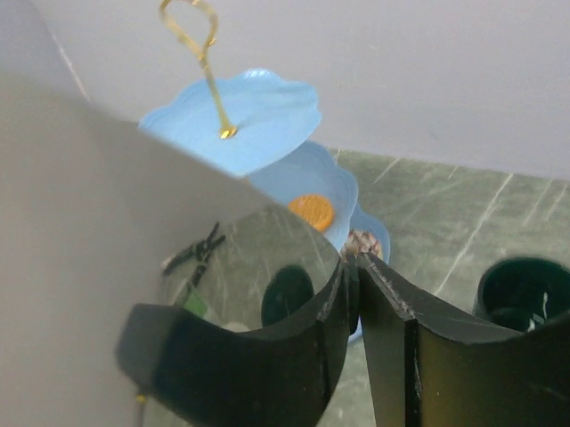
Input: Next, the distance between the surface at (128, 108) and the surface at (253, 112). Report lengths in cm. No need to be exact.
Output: 54
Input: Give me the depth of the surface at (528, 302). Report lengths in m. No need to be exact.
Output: 0.34
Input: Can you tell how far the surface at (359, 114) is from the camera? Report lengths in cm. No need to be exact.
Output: 55
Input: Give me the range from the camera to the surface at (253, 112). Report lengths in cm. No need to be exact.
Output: 33
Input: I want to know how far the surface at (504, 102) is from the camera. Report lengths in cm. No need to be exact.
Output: 45
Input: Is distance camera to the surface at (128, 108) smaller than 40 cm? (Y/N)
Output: N.
